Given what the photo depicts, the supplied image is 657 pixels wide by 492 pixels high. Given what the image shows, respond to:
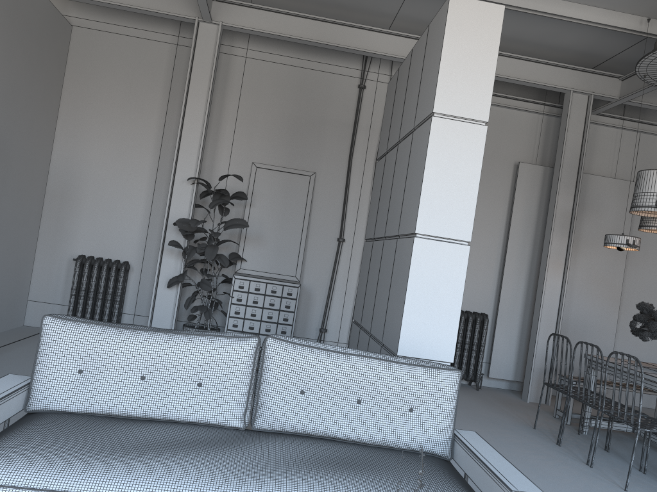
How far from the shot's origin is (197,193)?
7205 mm

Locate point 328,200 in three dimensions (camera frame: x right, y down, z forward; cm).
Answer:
(0, -59, 737)

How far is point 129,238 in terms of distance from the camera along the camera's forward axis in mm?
7114

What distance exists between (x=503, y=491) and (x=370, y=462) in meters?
0.57

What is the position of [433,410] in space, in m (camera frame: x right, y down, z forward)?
(0.51, 0.81, 2.79)

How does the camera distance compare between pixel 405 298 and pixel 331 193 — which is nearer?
pixel 405 298

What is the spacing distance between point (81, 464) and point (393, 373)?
143cm

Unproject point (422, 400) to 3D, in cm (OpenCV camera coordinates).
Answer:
(46, 76, 280)

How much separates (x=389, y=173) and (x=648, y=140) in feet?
15.9

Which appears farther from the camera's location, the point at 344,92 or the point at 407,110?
the point at 344,92

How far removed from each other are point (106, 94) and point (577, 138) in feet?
19.3

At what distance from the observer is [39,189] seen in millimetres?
6830

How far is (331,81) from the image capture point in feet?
24.2

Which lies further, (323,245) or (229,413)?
(323,245)

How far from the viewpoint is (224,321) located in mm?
7223

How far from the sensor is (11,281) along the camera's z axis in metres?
6.46

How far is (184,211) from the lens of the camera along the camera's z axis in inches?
258

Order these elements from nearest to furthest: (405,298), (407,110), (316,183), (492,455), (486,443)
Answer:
(492,455) < (486,443) < (405,298) < (407,110) < (316,183)

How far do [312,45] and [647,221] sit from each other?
414cm

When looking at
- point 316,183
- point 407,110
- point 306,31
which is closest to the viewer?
point 407,110

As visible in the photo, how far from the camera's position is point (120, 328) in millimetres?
2667

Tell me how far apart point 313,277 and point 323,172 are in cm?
137

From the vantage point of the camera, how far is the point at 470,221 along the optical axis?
3822 mm
